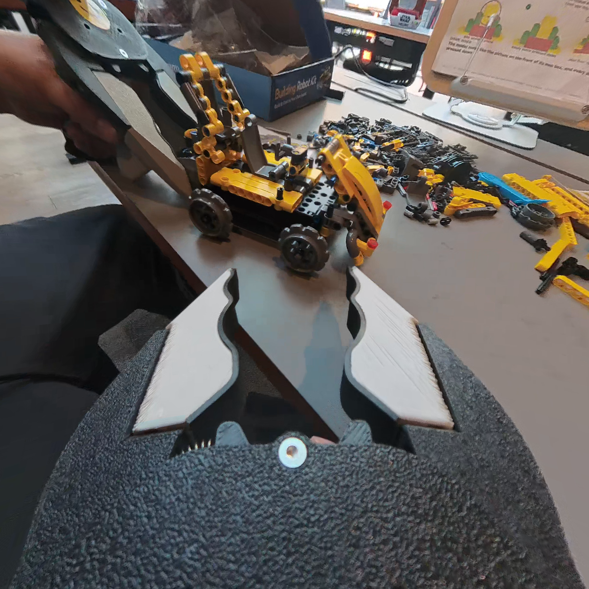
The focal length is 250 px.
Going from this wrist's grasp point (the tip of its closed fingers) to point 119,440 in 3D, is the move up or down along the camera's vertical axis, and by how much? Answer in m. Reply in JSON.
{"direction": "down", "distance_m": 0.048}

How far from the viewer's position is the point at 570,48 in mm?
382

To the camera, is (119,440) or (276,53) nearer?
(119,440)

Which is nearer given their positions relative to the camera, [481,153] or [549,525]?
[549,525]

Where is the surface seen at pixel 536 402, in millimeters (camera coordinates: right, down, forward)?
(149, 66, 152)

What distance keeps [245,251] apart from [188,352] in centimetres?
13.8

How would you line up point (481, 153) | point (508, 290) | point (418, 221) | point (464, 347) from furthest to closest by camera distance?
point (481, 153), point (418, 221), point (508, 290), point (464, 347)

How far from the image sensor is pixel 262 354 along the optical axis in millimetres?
154

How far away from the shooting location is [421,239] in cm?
24.6

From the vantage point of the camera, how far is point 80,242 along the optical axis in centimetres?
30.1

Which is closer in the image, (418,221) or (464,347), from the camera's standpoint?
(464,347)

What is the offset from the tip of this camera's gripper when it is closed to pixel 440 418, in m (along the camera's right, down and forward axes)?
(0.037, 0.045, -0.091)

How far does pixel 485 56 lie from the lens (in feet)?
1.334

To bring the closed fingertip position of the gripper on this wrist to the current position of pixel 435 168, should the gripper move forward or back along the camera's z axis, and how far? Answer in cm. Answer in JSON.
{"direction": "forward", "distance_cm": 18.7}

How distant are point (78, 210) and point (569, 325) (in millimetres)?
545

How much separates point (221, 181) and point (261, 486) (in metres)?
0.200

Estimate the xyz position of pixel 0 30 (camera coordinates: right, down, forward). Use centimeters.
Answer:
(-23.1, -20.7, 19.4)

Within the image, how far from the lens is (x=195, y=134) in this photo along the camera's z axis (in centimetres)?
21.6

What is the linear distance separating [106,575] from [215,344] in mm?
53

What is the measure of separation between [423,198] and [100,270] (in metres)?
0.395

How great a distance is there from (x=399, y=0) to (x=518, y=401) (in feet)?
8.237

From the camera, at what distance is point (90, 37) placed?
17.9 centimetres

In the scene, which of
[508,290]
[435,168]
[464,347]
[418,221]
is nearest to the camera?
[464,347]

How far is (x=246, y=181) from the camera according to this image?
19.2 cm

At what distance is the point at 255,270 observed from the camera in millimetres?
193

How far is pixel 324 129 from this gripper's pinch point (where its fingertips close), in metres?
0.348

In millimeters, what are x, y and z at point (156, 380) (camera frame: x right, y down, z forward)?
(-39, 25, 71)
